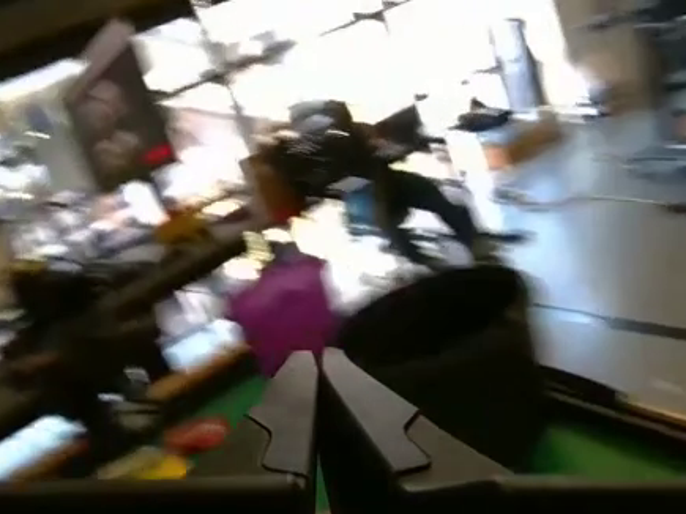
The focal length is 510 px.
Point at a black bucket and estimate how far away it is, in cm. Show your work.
Position in the image: (417, 346)
Edge pixels: (398, 288), (543, 400)
Apparent size = √((543 - 398)² + (400 - 288)²) = 183 px
Real size ≈ 16.5 cm
Distance from the camera = focal length · real size / apparent size = 510 · 16.5 / 183 = 46.0 cm
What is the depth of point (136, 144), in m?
1.370
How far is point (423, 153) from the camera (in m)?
3.196
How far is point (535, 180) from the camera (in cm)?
389.1
